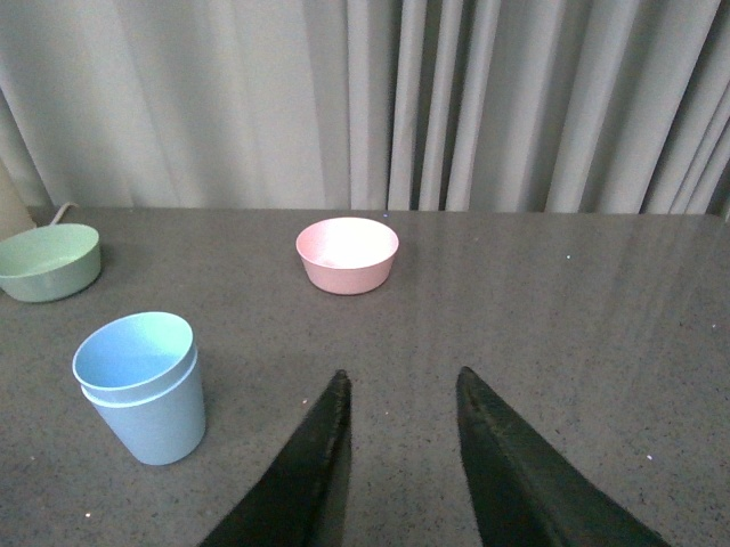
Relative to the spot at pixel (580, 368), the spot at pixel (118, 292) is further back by 11 cm.
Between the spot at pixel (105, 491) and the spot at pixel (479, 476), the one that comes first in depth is the spot at pixel (479, 476).
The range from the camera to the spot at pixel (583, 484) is 6 cm.
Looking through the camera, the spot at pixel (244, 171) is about 71 cm away.
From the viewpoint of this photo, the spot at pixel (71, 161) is 71 cm away.
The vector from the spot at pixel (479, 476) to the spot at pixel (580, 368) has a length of 39 cm.
